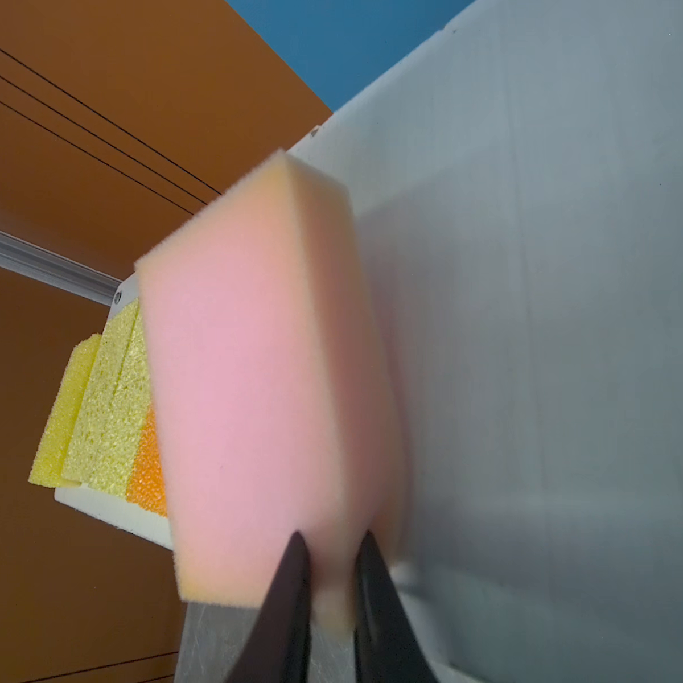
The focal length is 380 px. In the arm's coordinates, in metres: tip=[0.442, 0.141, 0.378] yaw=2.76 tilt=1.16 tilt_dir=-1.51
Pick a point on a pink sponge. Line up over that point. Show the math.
Pink sponge: at (247, 385)
Where the gripper would land: (370, 549)
Gap right in the picture: about -0.006 m
Gap up in the picture: about 0.035 m
Picture right, in the arm's axes = (cos(yaw), sin(yaw)) = (cos(2.76), sin(2.76)) = (-0.928, 0.372)
Picture up, in the arm's axes = (-sin(yaw), cos(yaw)) = (-0.372, -0.928)
Move = gap right * picture right + gap up * picture up = -0.006 * (-0.928, 0.372) + 0.035 * (-0.372, -0.928) = (-0.007, -0.035) m
Goal = tip + move = (0.442, 0.141) + (-0.007, -0.035) = (0.435, 0.106) m
Distance to move = sqrt((-0.007)^2 + (-0.035)^2) = 0.036 m
Lined up before moving (within 0.02 m)? 0.036 >= 0.02, so no
